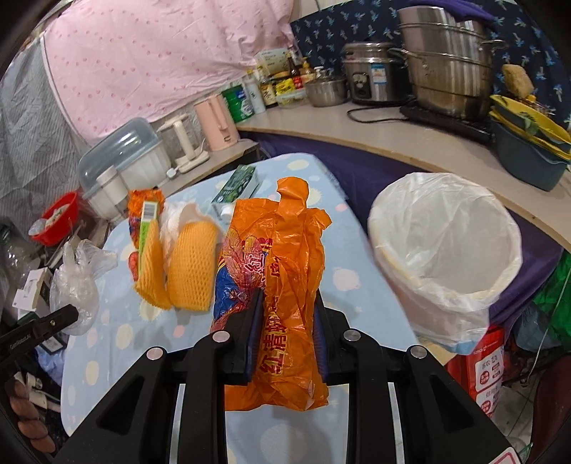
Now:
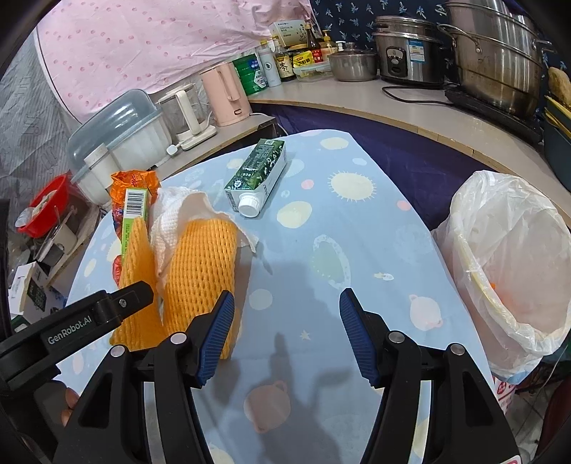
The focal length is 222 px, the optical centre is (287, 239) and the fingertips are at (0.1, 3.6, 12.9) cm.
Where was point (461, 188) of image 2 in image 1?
[386, 189]
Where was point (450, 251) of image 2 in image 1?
[370, 236]
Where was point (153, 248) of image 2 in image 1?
[162, 242]
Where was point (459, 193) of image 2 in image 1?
[384, 193]
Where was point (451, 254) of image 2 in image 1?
[370, 238]
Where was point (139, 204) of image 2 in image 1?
[152, 212]
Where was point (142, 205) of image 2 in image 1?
[154, 214]
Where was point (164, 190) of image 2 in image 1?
[169, 203]
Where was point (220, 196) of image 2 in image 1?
[209, 209]
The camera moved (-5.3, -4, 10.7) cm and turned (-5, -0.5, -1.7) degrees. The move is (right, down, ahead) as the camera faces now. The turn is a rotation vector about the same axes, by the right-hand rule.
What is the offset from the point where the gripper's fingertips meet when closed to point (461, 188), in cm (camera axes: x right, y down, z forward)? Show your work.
Same point in image 1: (386, 189)
Lens distortion: too large to triangulate
Estimated depth ≈ 20.9 cm
Right of the camera ≈ 21.9 cm
Down from the camera ≈ -6.5 cm
From the fingertips = (right, down, depth) − fingertips = (21.9, -6.5, 20.9) − (0.1, 3.6, 12.9) = (21.8, -10.1, 8.0) cm
Would closing now pinch that exact spot? no
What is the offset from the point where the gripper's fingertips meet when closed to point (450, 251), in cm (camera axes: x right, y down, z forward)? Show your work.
Same point in image 1: (370, 236)
Lens distortion: too large to triangulate
Estimated depth ≈ 18.9 cm
Right of the camera ≈ 17.5 cm
Down from the camera ≈ 1.2 cm
From the fingertips = (right, down, depth) − fingertips = (17.5, 1.2, 18.9) − (0.1, 3.6, 12.9) = (17.4, -2.4, 6.0) cm
Would closing now pinch that exact spot? no
